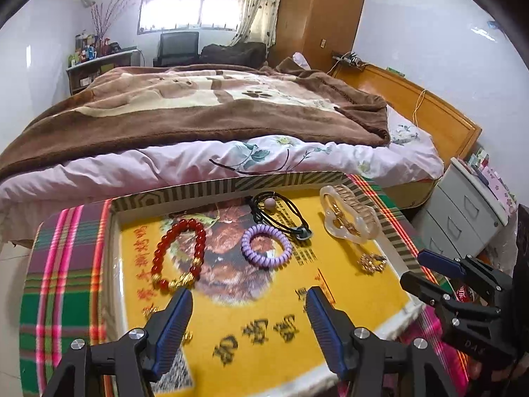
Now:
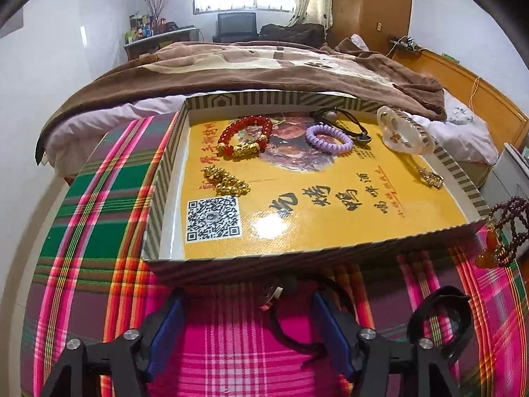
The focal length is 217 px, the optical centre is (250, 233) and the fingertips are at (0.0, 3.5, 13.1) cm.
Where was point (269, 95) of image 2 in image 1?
[200, 186]
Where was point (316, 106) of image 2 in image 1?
[253, 189]
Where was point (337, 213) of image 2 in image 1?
[275, 349]
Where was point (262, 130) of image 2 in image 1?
[195, 246]
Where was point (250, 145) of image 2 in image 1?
[185, 278]
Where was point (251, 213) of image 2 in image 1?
[198, 364]
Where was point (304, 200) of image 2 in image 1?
[244, 342]
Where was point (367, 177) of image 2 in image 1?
[305, 292]
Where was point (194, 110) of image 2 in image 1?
[121, 211]
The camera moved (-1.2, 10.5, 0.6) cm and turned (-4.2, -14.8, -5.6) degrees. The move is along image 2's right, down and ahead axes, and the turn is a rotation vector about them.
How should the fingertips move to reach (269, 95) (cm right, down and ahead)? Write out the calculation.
Match in image 1: (200, 186)
Lens distortion: too large to triangulate
Estimated depth ≈ 23.7 cm
Right of the camera ≈ 2.4 cm
Down from the camera ≈ -17.8 cm
From the fingertips = (right, down, depth) - fingertips = (2.4, -17.8, 23.7) - (0.0, 3.5, 13.1) = (2.4, -21.3, 10.6) cm
Would closing now pinch that exact spot? no
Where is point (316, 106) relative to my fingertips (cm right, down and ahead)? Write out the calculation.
Match in image 1: (253, 189)
Lens distortion: too large to triangulate
Estimated depth ≈ 25.2 cm
Right of the camera ≈ 9.2 cm
Down from the camera ≈ -17.6 cm
From the fingertips = (right, down, depth) - fingertips = (9.2, -17.6, 25.2) - (0.0, 3.5, 13.1) = (9.2, -21.1, 12.1) cm
Would closing now pinch that exact spot? no
